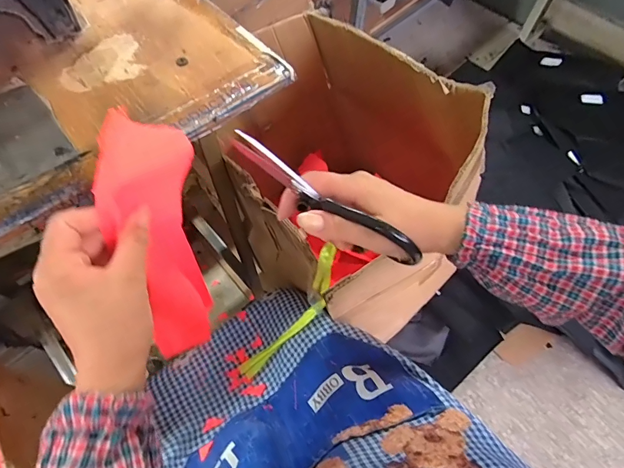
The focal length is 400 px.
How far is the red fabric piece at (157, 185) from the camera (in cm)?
33.1
